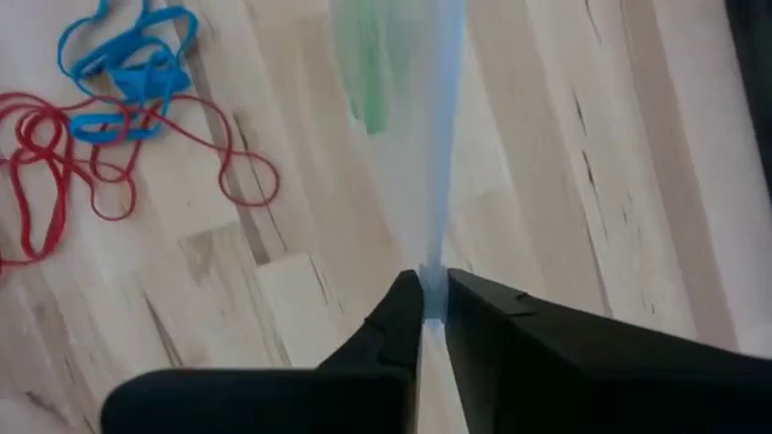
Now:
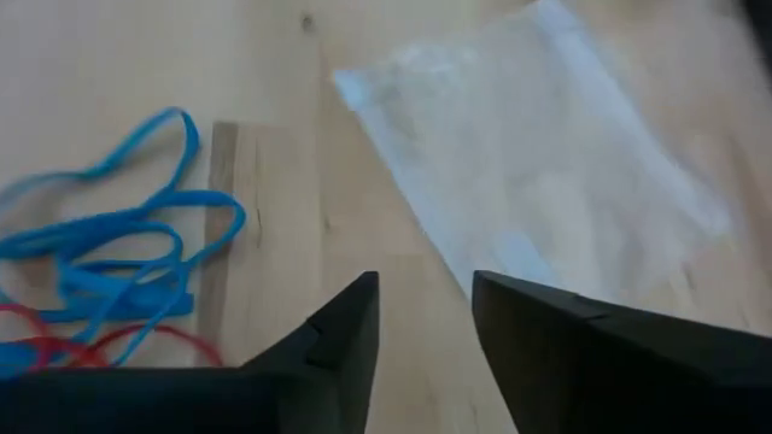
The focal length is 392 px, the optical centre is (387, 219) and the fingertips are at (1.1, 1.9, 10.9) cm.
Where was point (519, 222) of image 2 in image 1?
out of view
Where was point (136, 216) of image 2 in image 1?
[136, 34]
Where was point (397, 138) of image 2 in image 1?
out of view
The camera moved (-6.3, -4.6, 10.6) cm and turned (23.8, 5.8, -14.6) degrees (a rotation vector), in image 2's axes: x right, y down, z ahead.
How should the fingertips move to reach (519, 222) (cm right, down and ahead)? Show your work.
Match in image 1: out of view, so can't triangulate
Depth ≈ 18.4 cm
Right of the camera = (x - centre x) * depth / focal length = (519 - 387) * 18.4 / 392 = 6.2 cm
Down from the camera = (y - centre y) * depth / focal length = (222 - 219) * 18.4 / 392 = 0.1 cm
From the fingertips = (right, down, depth) - fingertips = (6.2, 0.1, 18.4) - (1.1, 1.9, 10.9) = (5.1, -1.8, 7.5) cm
Between the fingers? no
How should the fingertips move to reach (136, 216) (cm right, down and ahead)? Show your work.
Match in image 1: (136, 34)
Lens distortion: small
With the camera's turn undone = (136, 34) rotated by (-23.8, -5.8, 14.6) degrees = (146, 146)
Shift in y = 146 - 216 = -70 px
Pixels from centre = 146 - 219 = -73 px
Depth = (focal length * move down - pixels from centre * move ahead) / shift = (392 * (-4.6) - (-73) * 10.6) / (-70) = (-1803.2 - (-773.8)) / (-70) = -1029.4 / (-70) = 14.7 cm
Right of the camera = (x - centre x) * depth / focal length = (136 - 387) * 14.7 / 392 = -9.4 cm
Down from the camera = (y - centre y) * depth / focal length = (216 - 219) * 14.7 / 392 = -0.1 cm
From the fingertips = (right, down, depth) - fingertips = (-9.4, -0.1, 14.7) - (1.1, 1.9, 10.9) = (-10.5, -2.0, 3.8) cm
Between the fingers? no
